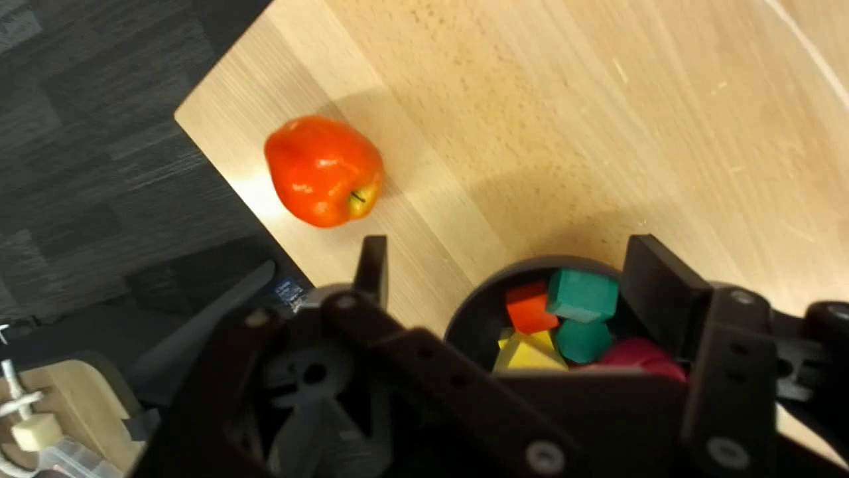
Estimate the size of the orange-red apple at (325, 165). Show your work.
True size ≈ 7.8 cm
Endpoints: (309, 116), (344, 223)
Size in the image = √((344 - 309)² + (223 - 116)²) = 113 px
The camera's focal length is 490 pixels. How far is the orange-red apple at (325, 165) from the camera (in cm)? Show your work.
Depth = focal length · true size / size in the image = 490 · 7.8 / 113 = 33.8 cm
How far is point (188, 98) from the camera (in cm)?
40.2
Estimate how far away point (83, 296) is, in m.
1.719
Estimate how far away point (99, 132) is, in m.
1.461
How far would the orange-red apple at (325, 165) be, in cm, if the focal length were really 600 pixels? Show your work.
Depth = focal length · true size / size in the image = 600 · 7.8 / 113 = 41.4 cm
